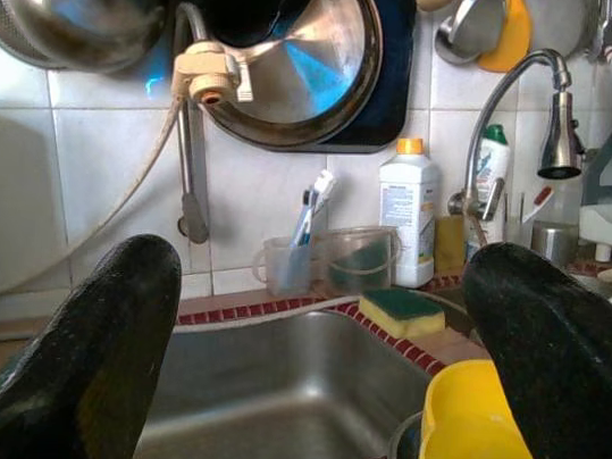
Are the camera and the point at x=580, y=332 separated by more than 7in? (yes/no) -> No.
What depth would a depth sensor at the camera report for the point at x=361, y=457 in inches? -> 22.0
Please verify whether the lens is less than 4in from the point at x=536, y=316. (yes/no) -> Yes.
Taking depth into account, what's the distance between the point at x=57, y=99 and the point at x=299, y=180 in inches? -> 13.6
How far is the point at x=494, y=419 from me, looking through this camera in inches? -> 11.9
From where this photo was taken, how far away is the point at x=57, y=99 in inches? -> 22.2
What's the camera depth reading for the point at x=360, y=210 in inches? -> 29.8
